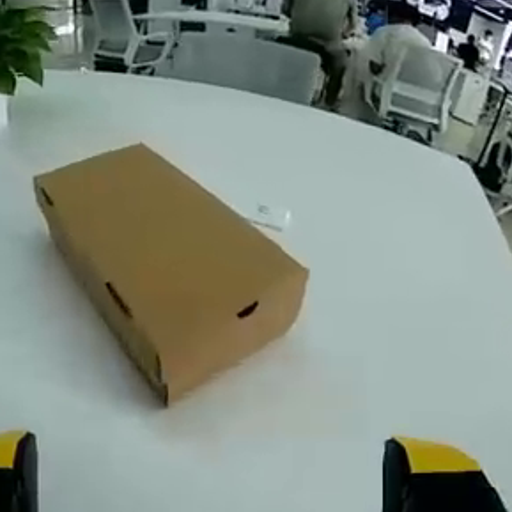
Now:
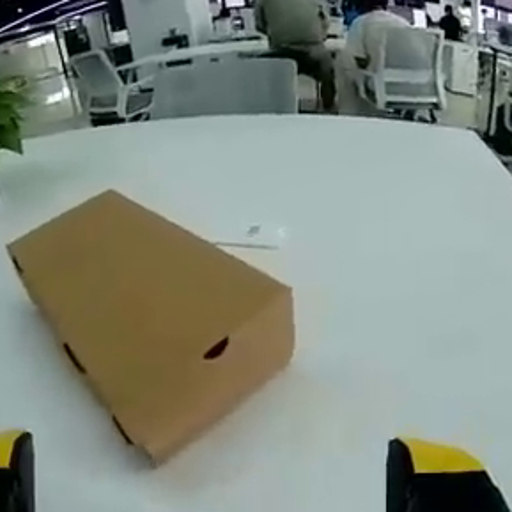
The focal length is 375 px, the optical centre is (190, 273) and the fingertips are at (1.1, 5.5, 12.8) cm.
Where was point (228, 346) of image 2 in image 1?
[256, 309]
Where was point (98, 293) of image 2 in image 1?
[131, 238]
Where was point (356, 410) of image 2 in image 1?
[347, 390]
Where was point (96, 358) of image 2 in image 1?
[137, 301]
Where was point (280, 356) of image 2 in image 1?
[282, 327]
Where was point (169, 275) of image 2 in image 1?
[200, 235]
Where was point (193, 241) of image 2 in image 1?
[224, 210]
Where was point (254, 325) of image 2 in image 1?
[269, 295]
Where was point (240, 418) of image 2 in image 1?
[244, 377]
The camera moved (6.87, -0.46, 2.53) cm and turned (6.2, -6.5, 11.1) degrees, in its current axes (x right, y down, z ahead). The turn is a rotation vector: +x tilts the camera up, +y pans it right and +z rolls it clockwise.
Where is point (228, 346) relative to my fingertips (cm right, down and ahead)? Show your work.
Same point in image 1: (256, 309)
Lens distortion: small
Corrected for the turn = (256, 309) rotated by (-6.2, 6.5, -11.1) degrees = (312, 334)
Shift in x = 312 − 228 = 84 px
Pixels from centre = 312 − 190 = 122 px
Depth = (focal length × move right − pixels from centre × move ahead) / shift = (375 × 6.87 − 122 × 2.53) / 84 = (2576.25 − 308.66) / 84 = 2267.59 / 84 = 27.0 cm
Right of the camera = (x − centre x) × depth / focal length = (228 − 190) × 27.0 / 375 = 2.7 cm
Down from the camera = (y − centre y) × depth / focal length = (346 − 273) × 27.0 / 375 = 5.3 cm
From the fingertips = (right, down, depth) − fingertips = (2.7, 5.3, 27.0) − (1.1, 5.5, 12.8) = (1.6, -0.2, 14.2) cm
Is that point where the fingertips would close? no
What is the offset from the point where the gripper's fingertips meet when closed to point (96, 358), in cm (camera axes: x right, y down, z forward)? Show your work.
Same point in image 1: (137, 301)
Lens distortion: small
Corrected for the turn = (137, 301) rotated by (-6.2, 6.5, -11.1) degrees = (190, 347)
Shift in x = 190 − 96 = 94 px
Pixels from centre = 190 − 190 = 0 px
Depth = (focal length × move right − pixels from centre × move ahead) / shift = (375 × 6.87 − 0 × 2.53) / 94 = (2576.25 − 0) / 94 = 2576.25 / 94 = 27.4 cm
Right of the camera ≈ -7.2 cm
Down from the camera ≈ 6.5 cm
From the fingertips = (right, down, depth) − fingertips = (-7.2, 6.5, 27.4) − (1.1, 5.5, 12.8) = (-8.3, 1.0, 14.6) cm
Is that point where the fingertips would close? no
